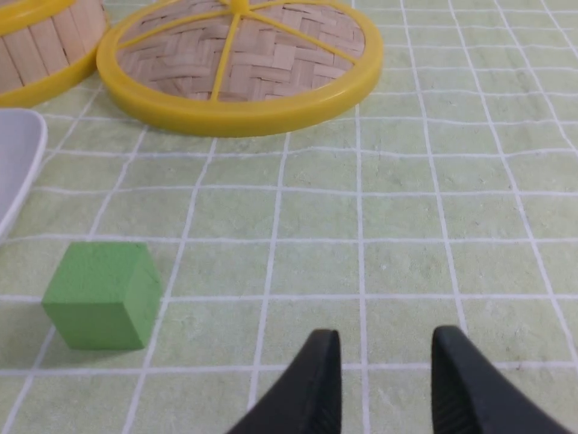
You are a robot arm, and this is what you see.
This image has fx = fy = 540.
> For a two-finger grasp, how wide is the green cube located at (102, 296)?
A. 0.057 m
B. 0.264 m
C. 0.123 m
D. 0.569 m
A.
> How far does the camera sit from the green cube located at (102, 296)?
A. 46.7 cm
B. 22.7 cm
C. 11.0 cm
B.
